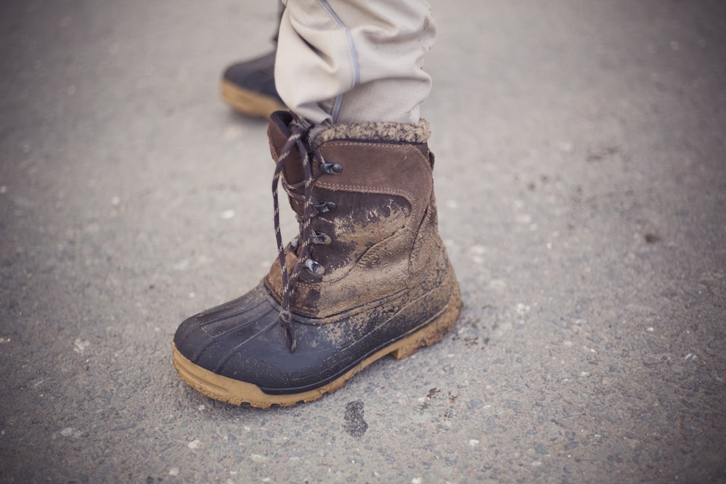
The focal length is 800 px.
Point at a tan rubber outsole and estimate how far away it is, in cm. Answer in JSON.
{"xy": [266, 400], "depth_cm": 79.6}
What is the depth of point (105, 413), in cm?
81.4
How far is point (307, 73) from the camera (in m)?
0.71
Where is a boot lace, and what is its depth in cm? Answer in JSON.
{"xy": [305, 219], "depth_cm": 76.0}
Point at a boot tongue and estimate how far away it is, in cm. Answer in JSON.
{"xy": [292, 158], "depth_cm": 74.5}
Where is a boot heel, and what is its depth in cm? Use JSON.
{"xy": [430, 329], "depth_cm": 87.2}
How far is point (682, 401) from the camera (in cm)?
79.7
